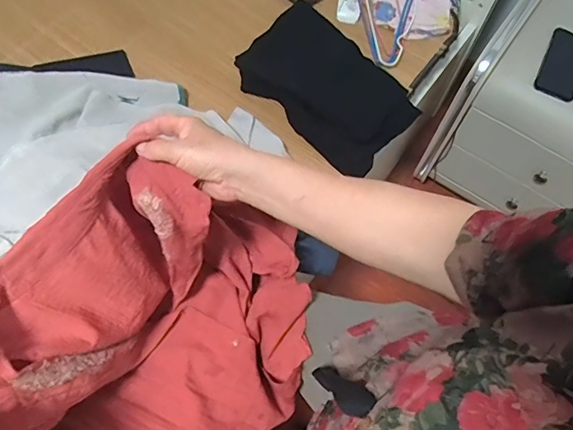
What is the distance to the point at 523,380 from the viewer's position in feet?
0.884

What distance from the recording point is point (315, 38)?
3.121 ft

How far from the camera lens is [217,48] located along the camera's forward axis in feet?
3.292

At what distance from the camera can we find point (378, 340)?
0.576 meters

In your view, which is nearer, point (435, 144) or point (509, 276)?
point (509, 276)

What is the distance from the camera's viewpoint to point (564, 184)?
96.7 cm

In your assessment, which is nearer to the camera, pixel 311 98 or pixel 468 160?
pixel 311 98

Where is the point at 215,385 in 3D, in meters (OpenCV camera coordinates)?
(-0.094, 0.226, 0.617)

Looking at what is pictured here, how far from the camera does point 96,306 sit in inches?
20.09

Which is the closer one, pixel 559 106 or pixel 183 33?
pixel 559 106

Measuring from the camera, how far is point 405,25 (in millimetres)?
982

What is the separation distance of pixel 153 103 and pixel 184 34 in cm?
26.4

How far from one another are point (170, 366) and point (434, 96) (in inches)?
41.53

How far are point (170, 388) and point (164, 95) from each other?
533mm

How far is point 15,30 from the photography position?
3.535 ft

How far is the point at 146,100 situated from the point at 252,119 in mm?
198

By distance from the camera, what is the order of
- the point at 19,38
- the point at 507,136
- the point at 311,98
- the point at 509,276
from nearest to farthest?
the point at 509,276, the point at 311,98, the point at 507,136, the point at 19,38

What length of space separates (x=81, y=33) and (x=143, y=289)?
0.778 meters

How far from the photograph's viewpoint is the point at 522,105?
915mm

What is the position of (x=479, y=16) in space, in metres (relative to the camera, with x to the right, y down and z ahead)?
(0.458, -0.472, 1.084)

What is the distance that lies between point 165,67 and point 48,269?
0.665 meters

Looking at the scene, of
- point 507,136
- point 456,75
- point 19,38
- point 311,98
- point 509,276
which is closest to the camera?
point 509,276

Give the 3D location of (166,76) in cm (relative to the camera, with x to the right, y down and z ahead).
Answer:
(-25.7, -29.8, 100.1)
